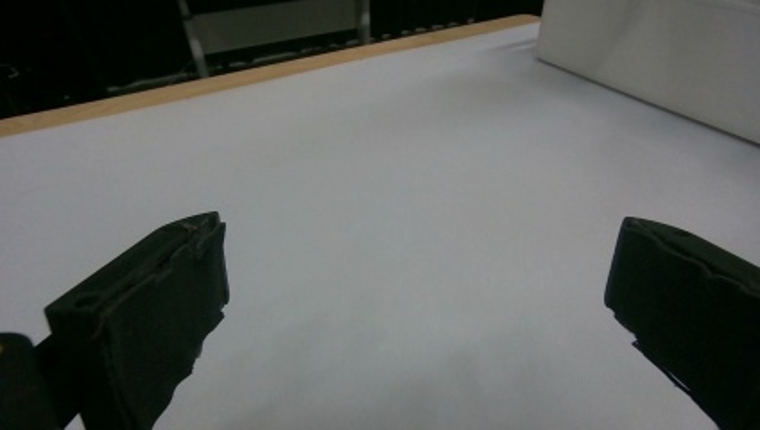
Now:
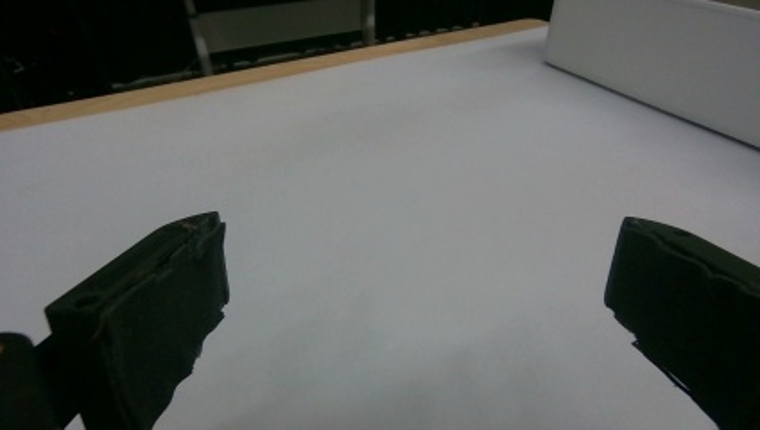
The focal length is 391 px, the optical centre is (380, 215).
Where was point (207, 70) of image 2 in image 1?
[202, 72]
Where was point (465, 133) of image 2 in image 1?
[459, 131]
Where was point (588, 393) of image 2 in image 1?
[582, 390]
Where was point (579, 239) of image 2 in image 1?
[573, 235]
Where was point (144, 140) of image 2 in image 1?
[138, 145]
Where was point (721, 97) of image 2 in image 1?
[714, 91]
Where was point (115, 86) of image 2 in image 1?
[111, 90]
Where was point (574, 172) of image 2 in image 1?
[568, 169]
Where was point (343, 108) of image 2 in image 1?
[337, 108]
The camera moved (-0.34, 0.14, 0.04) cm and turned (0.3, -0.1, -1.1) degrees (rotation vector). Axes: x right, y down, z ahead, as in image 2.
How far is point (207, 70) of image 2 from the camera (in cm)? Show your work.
Match in image 1: (202, 72)
Lens distortion: small
Corrected for the turn = (202, 72) rotated by (-0.3, 0.1, 1.1) degrees = (206, 71)
Disparity in x = 206 − 207 = -1 px, too small to triangulate
Estimated depth ≈ 159.6 cm
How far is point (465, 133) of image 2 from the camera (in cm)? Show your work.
Match in image 1: (459, 131)
Lens distortion: small
Corrected for the turn = (459, 131) rotated by (-0.3, 0.1, 1.1) degrees = (461, 135)
Disparity in x = 461 − 465 = -4 px, too small to triangulate
Estimated depth ≈ 33.6 cm
